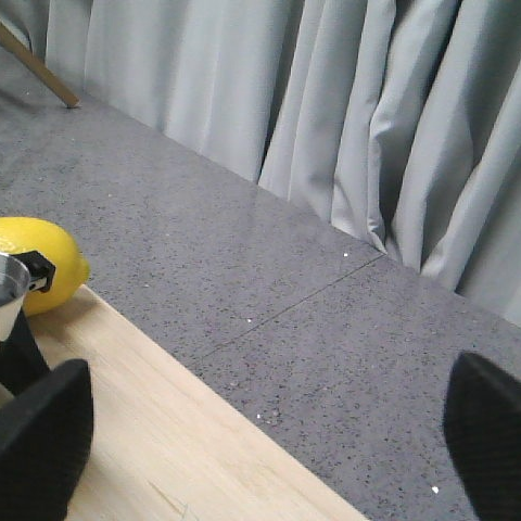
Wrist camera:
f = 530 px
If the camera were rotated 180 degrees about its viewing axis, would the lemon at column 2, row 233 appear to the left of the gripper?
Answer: No.
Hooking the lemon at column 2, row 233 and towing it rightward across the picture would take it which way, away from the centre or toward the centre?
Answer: Toward the centre.
